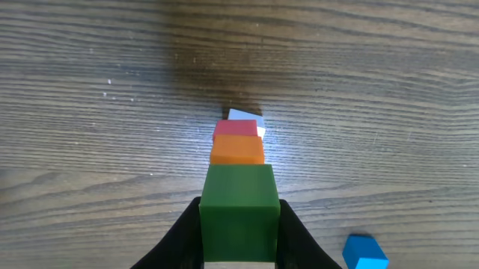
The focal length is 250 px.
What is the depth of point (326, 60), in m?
0.172
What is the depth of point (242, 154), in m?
0.116
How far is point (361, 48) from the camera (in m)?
0.168
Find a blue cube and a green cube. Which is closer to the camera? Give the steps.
Blue cube: at (365, 252), depth ≈ 21.4 cm
Green cube: at (239, 196), depth ≈ 8.5 cm
Comparison: 8.5 < 21.4
Answer: green cube
